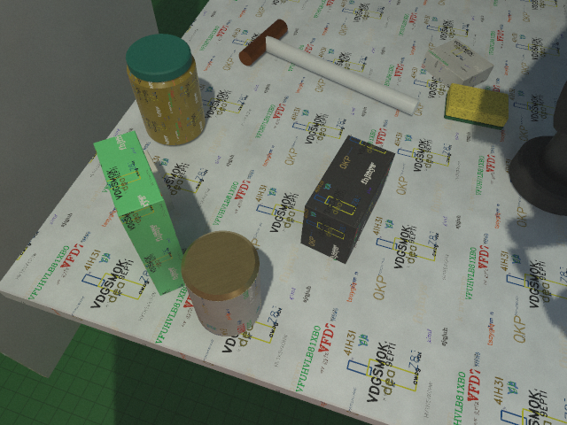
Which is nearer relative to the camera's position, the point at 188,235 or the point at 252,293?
the point at 252,293

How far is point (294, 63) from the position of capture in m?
0.735

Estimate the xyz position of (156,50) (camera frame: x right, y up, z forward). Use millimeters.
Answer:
(-160, 203, 552)

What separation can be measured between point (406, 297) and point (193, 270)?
25.6 centimetres

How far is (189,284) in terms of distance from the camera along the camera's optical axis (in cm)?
40.1

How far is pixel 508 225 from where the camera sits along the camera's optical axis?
1.888ft

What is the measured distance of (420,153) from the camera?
0.641 metres

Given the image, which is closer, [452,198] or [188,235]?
[188,235]

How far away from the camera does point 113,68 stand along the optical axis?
1.172 m

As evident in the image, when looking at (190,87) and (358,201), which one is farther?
(190,87)

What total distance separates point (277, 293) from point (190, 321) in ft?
0.342

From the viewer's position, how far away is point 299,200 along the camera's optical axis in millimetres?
589

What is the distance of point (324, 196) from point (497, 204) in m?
0.265

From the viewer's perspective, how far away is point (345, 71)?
2.293ft

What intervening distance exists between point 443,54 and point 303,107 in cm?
25.2

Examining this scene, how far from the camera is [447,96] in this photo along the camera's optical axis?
27.19 inches

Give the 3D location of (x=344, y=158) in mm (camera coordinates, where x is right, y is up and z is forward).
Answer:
(72, 63, 520)

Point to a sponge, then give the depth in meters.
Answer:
(477,106), 0.661 meters
